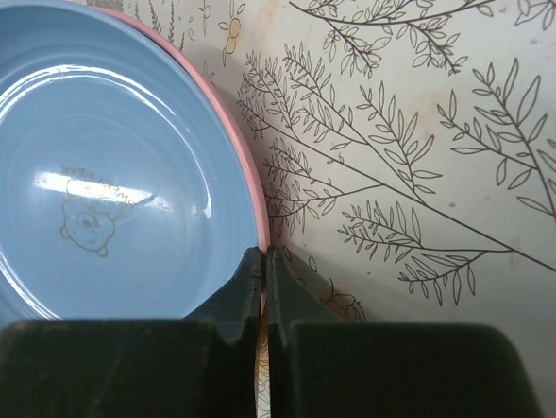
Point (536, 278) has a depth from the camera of 3.3 inches.
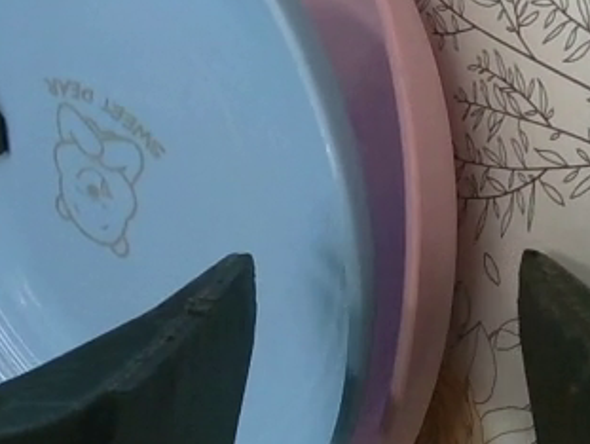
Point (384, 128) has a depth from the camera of 7.4 inches.
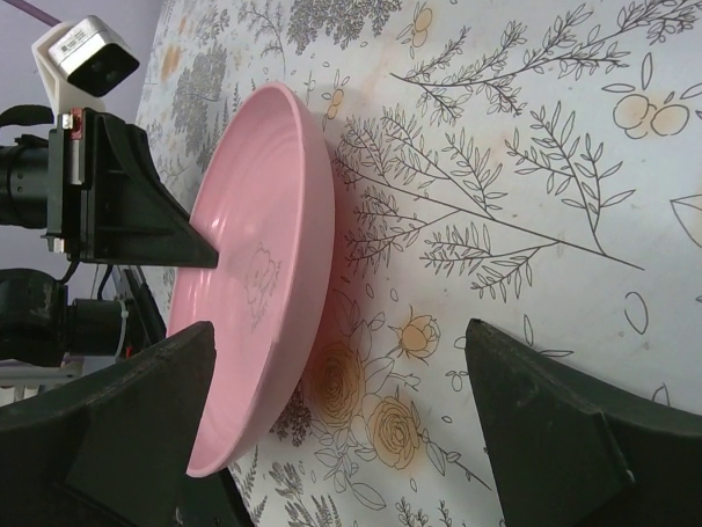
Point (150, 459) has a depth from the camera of 3.9 inches.
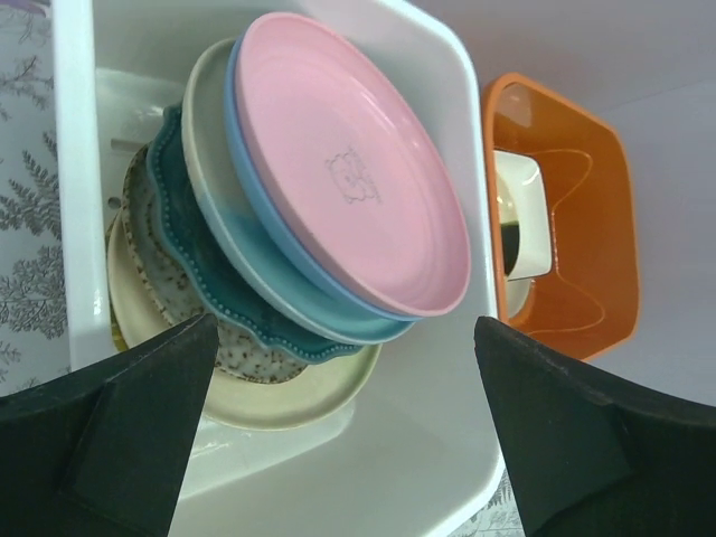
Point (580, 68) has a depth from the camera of 20.1 inches.
